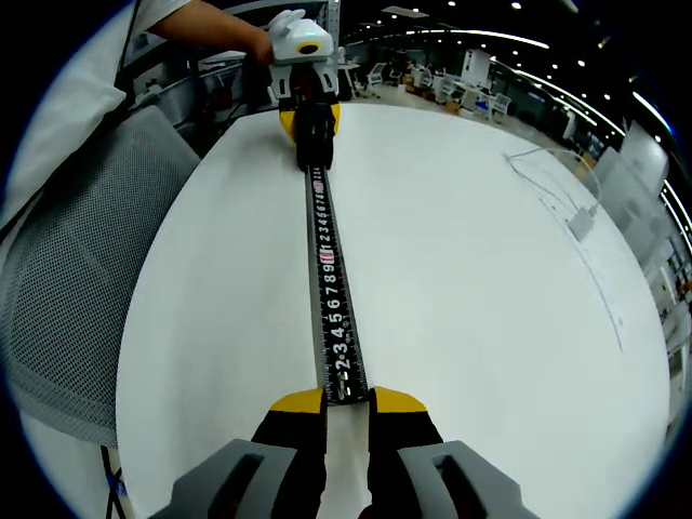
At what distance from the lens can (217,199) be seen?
22.1cm

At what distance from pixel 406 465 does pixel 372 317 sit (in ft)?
0.363

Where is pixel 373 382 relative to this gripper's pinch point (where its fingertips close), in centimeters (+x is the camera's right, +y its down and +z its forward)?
(1.1, 0.4, 0.4)

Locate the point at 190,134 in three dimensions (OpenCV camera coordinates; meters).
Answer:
(-0.822, -0.730, 0.811)

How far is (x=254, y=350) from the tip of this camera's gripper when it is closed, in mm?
68

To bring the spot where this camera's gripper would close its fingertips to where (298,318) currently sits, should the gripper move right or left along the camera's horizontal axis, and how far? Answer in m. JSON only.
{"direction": "left", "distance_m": 0.038}

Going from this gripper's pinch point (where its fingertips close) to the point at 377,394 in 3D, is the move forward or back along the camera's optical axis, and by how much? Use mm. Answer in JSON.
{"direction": "back", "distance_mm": 30}

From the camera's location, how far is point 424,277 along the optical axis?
17.5 centimetres

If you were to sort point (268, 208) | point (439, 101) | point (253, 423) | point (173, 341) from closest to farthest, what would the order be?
point (253, 423)
point (173, 341)
point (268, 208)
point (439, 101)

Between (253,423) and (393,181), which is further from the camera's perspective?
(393,181)

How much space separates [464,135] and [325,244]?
460 mm

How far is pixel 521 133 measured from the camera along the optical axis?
2754mm

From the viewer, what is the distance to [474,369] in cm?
13.4

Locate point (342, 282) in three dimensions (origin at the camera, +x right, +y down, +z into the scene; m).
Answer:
(-0.005, 0.006, 0.162)

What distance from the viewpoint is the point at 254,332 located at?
0.468 ft

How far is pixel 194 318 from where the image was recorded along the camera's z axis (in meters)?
0.143

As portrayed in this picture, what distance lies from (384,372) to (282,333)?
0.231ft

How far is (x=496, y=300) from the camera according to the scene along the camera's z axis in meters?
0.166

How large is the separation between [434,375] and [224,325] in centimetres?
14.7

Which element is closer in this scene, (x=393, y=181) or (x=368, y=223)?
(x=368, y=223)

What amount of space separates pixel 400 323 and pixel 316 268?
0.236 feet

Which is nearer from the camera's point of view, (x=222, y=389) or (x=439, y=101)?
(x=222, y=389)

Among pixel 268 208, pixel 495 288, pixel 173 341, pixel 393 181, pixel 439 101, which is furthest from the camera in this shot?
pixel 439 101

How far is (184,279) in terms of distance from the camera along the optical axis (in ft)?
0.529

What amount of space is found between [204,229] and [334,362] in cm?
18.0

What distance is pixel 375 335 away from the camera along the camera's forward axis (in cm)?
14.7

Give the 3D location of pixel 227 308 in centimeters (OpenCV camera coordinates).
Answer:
(-8.9, 2.5, 15.1)
